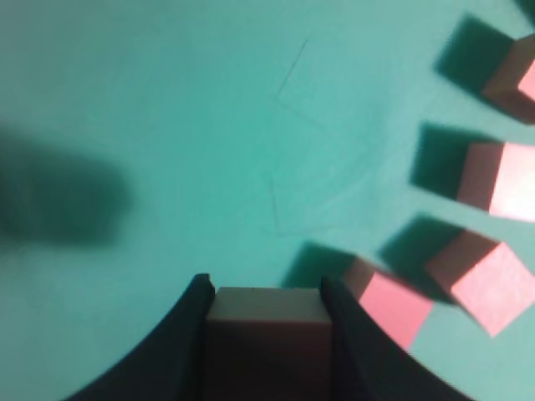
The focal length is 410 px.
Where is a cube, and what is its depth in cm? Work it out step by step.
Pixel: (476, 269)
Endpoints: (458, 302), (513, 252)
Apparent size = sqrt((513 - 458)**2 + (302 - 252)**2) = 74 px
Real size ~ 3.2 cm
Depth = focal length * real size / apparent size = 410 * 3.2 / 74 = 17.7 cm
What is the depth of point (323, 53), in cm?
19.7
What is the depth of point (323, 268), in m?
0.21
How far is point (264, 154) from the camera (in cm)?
20.2
